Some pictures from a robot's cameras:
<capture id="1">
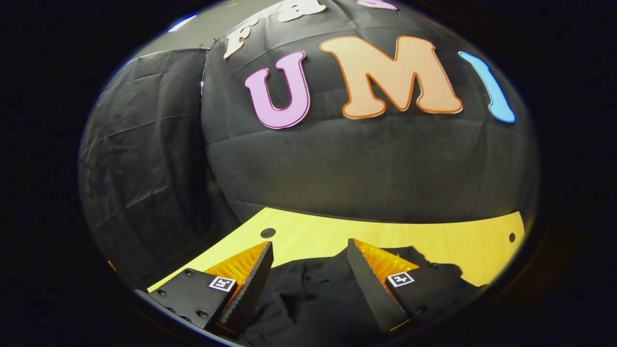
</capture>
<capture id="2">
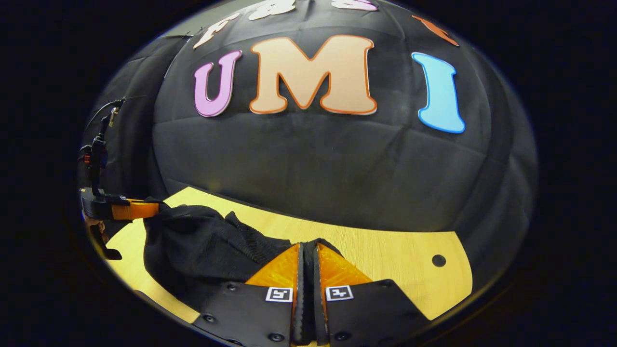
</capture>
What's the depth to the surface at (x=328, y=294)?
63mm
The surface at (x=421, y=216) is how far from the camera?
410mm
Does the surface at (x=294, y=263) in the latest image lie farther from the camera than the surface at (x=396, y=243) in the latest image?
no
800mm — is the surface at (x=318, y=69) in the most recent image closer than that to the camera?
yes
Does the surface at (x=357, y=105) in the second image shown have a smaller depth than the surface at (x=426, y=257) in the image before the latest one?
no
